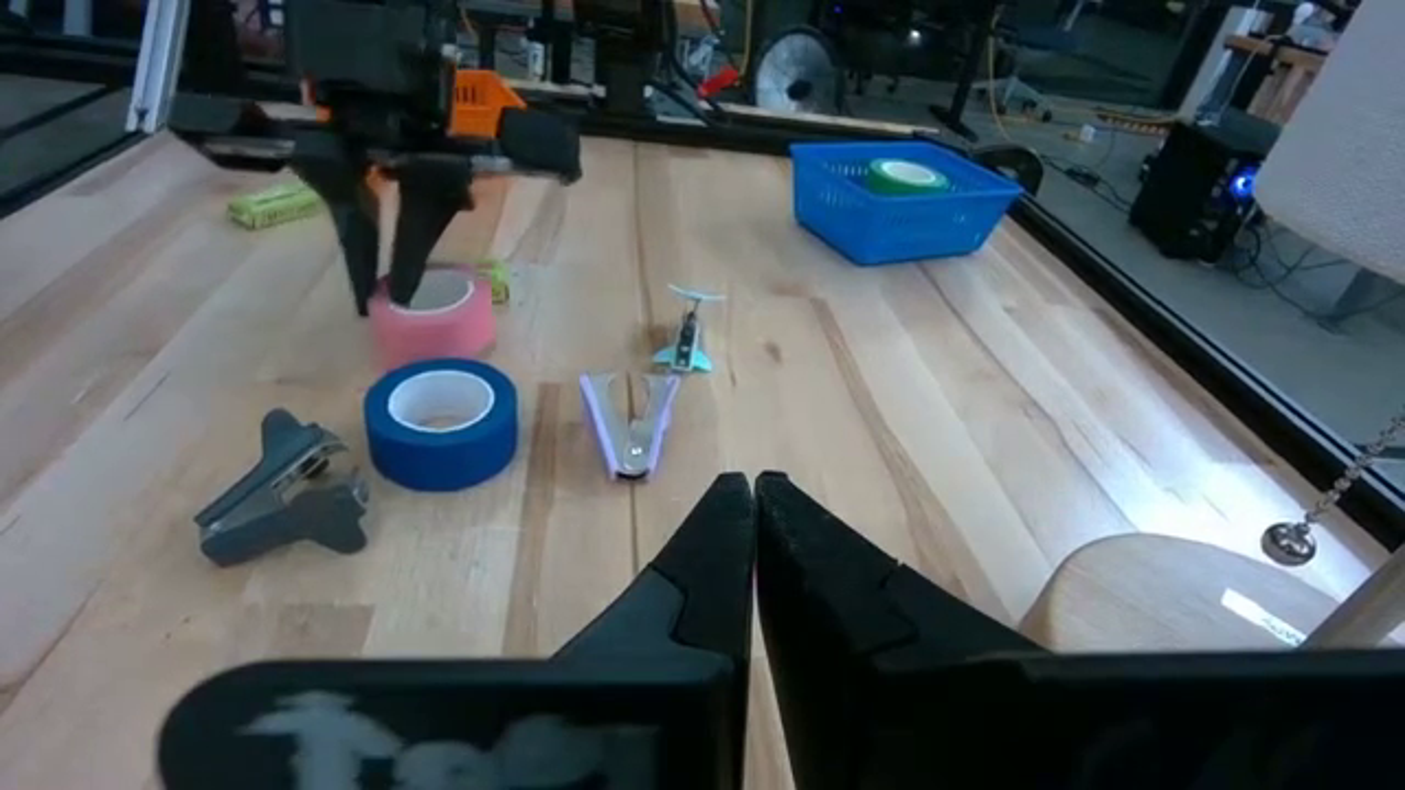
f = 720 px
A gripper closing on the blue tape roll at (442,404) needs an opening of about 2.2 inches.
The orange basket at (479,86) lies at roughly 21.3 inches from the camera.
